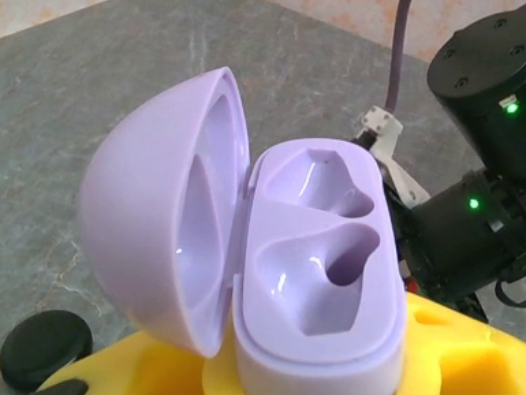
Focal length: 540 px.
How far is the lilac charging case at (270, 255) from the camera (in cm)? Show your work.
Real size ≈ 4.3 cm
Opposite edges: (122, 120), (400, 373)
Size in the image = √((400 − 122)² + (373 − 120)²) = 376 px
Distance from the camera = focal length × real size ÷ size in the image = 540 × 4.3 ÷ 376 = 6.2 cm
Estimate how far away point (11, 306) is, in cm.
34.3
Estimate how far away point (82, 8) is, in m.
0.691
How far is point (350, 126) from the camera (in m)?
0.560
